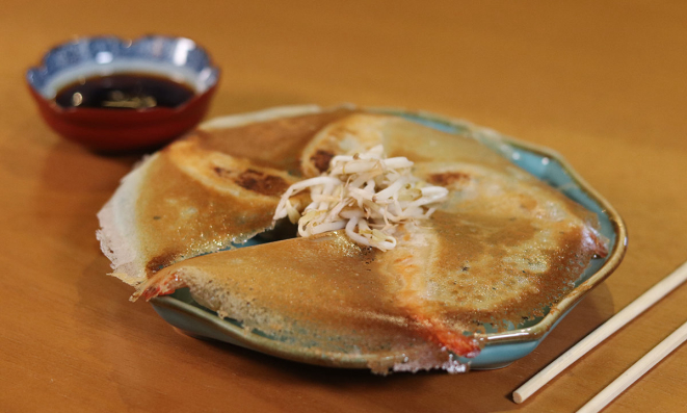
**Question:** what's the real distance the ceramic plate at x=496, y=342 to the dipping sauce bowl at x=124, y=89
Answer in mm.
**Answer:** 259

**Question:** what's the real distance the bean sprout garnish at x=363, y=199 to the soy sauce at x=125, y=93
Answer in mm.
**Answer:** 180

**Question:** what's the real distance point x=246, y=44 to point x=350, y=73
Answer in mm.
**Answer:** 83

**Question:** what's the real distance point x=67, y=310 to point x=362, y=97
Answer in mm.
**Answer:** 248

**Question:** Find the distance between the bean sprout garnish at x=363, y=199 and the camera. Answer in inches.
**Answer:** 14.8

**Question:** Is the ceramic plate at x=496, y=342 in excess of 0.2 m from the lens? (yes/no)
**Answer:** Yes.

